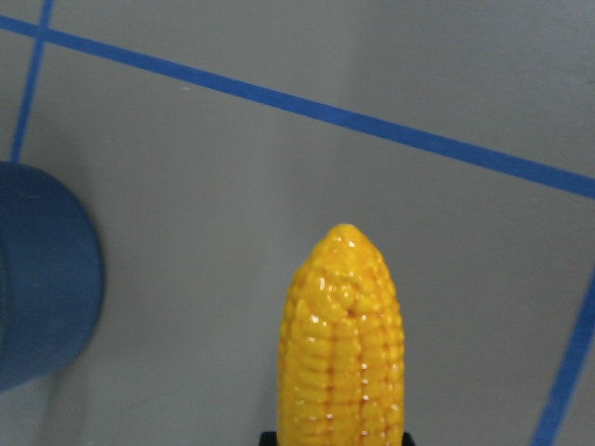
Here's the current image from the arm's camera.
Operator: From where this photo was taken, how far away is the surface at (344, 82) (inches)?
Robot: 10.2 in
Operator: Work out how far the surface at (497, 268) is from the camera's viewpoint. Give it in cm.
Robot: 23.7 cm
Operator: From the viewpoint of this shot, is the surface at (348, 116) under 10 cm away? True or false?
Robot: false
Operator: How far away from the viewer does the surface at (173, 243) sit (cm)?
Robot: 29.9 cm
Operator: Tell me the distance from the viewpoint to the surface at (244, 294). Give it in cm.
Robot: 28.3 cm
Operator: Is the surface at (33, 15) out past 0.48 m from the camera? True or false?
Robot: false
